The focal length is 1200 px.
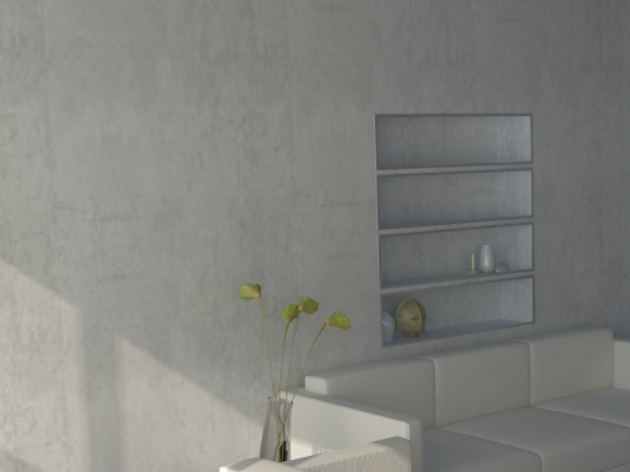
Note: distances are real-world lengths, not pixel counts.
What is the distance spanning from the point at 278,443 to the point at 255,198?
3.27 feet

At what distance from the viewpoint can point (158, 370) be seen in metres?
4.46

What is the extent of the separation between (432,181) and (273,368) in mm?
1279

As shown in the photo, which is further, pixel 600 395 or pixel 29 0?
pixel 600 395

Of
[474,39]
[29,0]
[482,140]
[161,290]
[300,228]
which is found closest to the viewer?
[29,0]

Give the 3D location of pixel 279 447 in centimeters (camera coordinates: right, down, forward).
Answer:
(-12, 74, 420)

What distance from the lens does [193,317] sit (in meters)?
4.53

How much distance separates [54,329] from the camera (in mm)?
4217

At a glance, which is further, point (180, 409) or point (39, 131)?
point (180, 409)

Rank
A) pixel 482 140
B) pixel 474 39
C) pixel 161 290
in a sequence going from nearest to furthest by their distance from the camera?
pixel 161 290
pixel 474 39
pixel 482 140

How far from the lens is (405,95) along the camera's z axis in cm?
509

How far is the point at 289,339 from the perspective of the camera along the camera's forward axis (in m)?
4.79

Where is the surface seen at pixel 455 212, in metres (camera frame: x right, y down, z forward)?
(0.66, -0.11, 5.57)

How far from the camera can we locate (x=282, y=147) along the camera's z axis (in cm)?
474

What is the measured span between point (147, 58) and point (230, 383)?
126 centimetres

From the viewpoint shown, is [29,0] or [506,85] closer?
[29,0]

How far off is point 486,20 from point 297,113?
3.67 ft

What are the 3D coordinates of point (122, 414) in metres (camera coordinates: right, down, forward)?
(-0.70, 0.65, 4.38)

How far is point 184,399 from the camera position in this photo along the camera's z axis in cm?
453

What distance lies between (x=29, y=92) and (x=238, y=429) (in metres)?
1.50

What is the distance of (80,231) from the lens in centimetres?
426

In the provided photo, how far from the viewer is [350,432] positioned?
4.36 metres

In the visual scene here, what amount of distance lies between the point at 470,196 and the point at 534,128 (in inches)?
17.1
